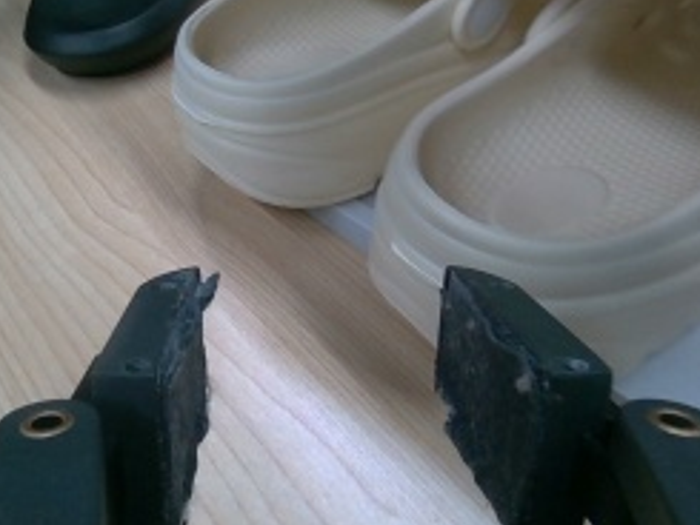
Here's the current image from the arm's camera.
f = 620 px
The range from the camera to the beige clogs at 470,115 is 189 millimeters.
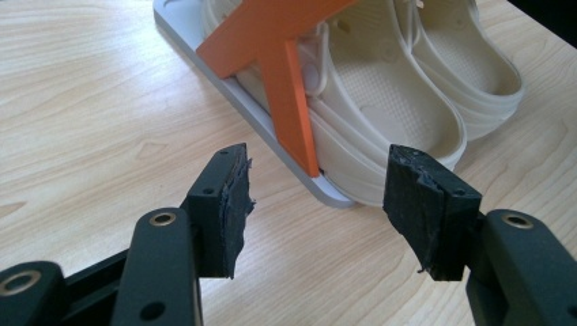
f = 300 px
The range from the camera to the spot at 19,243 is 157 millimeters.
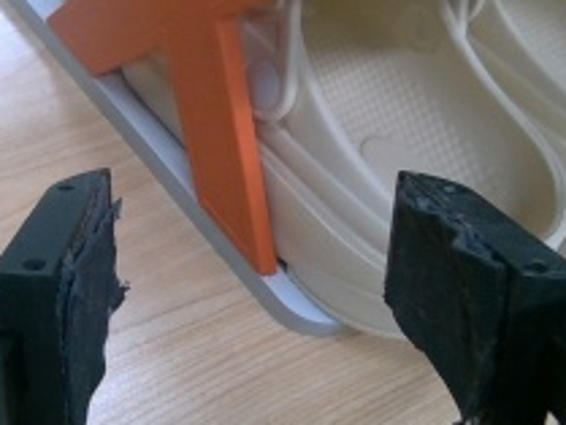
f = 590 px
The range from the camera to the clogs at 461,87 is 221 millimeters.
